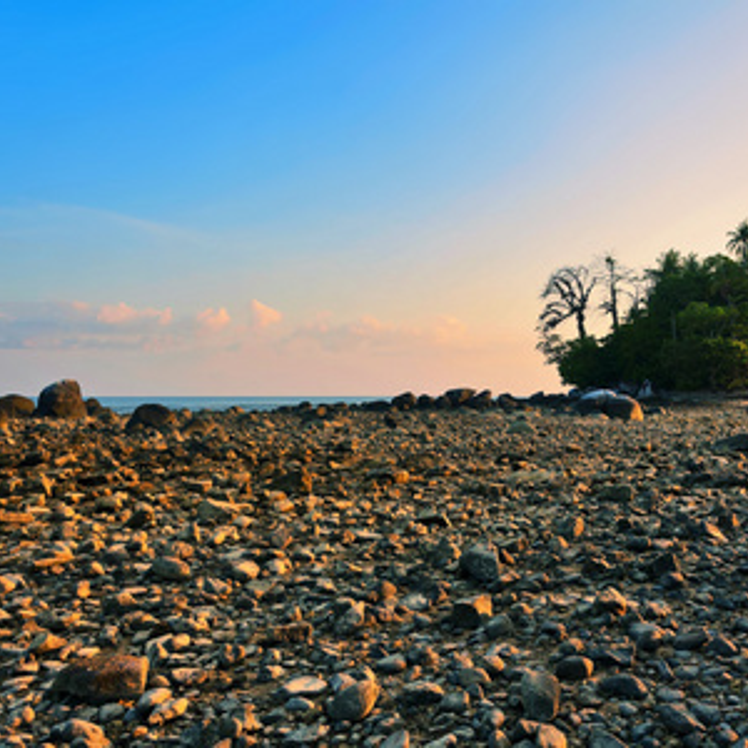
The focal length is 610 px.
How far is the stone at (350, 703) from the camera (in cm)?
346.3
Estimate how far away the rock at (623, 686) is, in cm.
358.8
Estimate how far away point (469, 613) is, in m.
4.668
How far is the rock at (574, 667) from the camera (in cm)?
377.5
